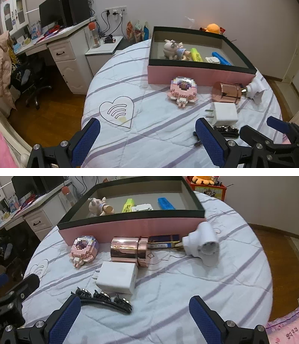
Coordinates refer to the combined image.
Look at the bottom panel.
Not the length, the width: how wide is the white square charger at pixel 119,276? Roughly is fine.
4 centimetres
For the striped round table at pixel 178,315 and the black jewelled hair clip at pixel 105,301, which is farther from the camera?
The black jewelled hair clip
